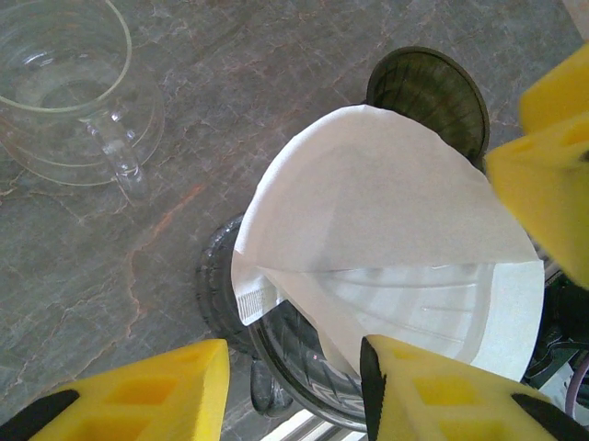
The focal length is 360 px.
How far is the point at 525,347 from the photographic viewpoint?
133 millimetres

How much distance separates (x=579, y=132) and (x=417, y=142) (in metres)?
0.05

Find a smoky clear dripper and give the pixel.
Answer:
(304, 363)

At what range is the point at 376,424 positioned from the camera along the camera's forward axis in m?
0.08

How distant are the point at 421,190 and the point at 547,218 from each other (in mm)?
53

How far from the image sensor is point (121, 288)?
0.26 meters

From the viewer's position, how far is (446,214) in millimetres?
135

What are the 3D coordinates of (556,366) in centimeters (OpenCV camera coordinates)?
(25.8, 14.0, 34.7)

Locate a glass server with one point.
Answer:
[64, 92]

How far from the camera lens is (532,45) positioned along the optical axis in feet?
1.43

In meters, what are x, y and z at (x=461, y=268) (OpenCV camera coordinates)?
(0.070, 0.019, 0.147)

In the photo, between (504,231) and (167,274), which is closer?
(504,231)

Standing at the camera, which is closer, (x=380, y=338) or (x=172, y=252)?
(x=380, y=338)

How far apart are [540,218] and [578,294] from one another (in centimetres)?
33.3

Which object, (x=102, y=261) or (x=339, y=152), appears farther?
(x=102, y=261)

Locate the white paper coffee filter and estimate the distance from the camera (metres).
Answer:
[387,211], 0.148 metres

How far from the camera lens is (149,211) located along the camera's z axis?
271 millimetres

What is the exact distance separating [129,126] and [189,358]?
24.6cm

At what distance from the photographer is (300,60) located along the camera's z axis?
33.3 centimetres

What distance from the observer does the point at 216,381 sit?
0.08m
